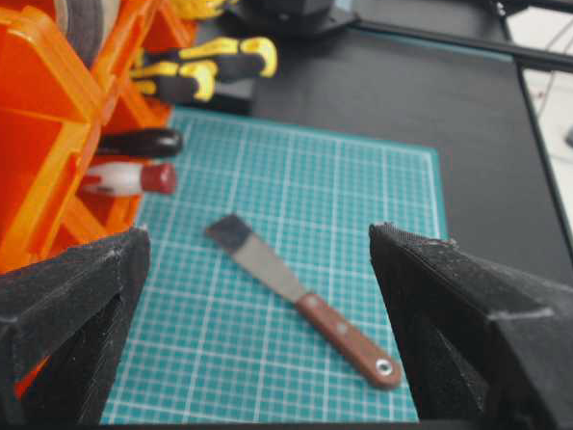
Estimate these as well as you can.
Determine the distance from the scraper located at column 298, row 295 to pixel column 284, row 122. I need it in m. Roughly is fine. Digits only. Answer: 0.23
Distance from camera: which is greater, the scraper located at column 298, row 295 or pixel column 39, row 84? Answer: scraper located at column 298, row 295
farther from camera: pixel column 207, row 312 or pixel column 323, row 98? Answer: pixel column 323, row 98
Identify whichever of pixel column 210, row 19 and pixel column 284, row 122 lies farther from the camera. Answer: pixel column 210, row 19
Along the viewing direction, how far away is pixel column 320, row 185 in m? Roughly is fine. Digits only. Answer: 0.62
I want to know how far pixel column 255, row 97 is from the camera. I need it in m. Roughly is fine. Digits only. Answer: 0.70
